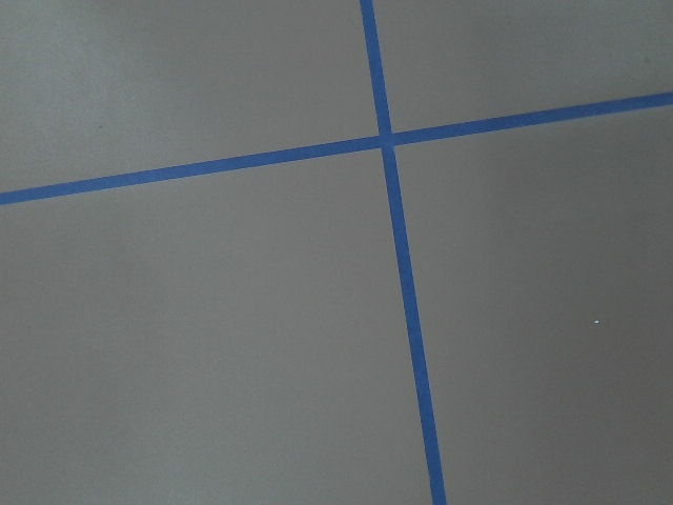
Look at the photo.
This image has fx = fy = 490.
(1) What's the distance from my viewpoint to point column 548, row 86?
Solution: Close to 375 mm.
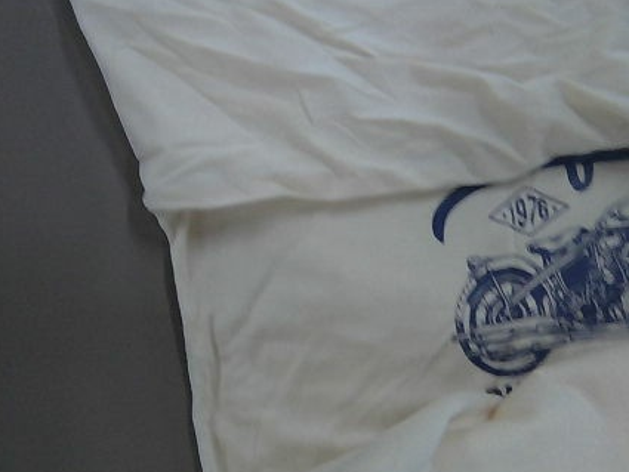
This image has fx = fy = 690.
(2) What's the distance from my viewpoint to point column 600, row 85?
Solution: Close to 350 mm.
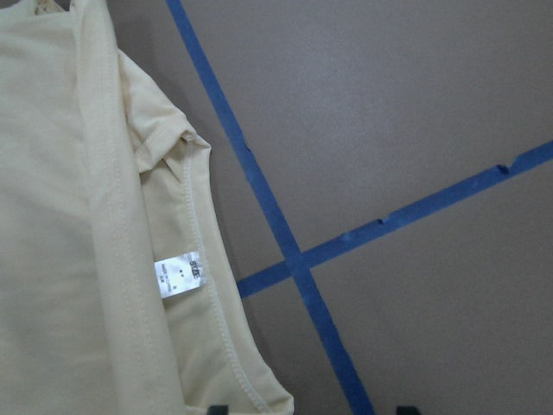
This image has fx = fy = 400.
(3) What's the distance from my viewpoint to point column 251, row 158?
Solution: Close to 246 mm.
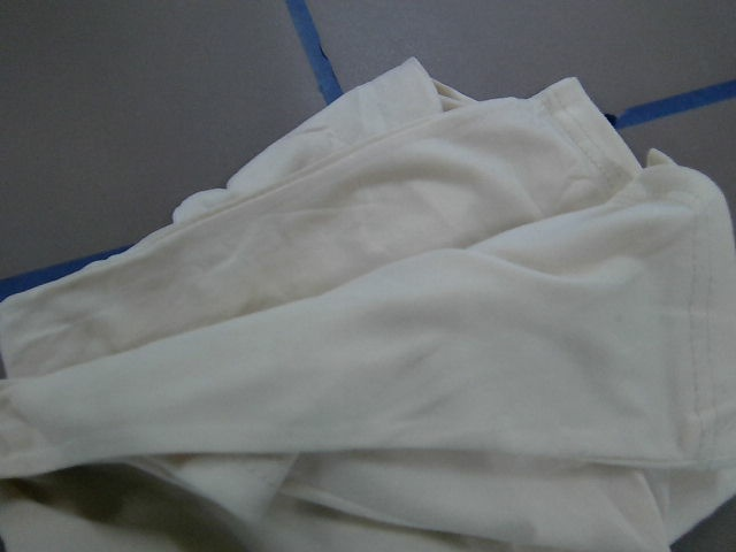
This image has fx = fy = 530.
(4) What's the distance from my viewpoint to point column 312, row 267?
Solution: Close to 223 mm.
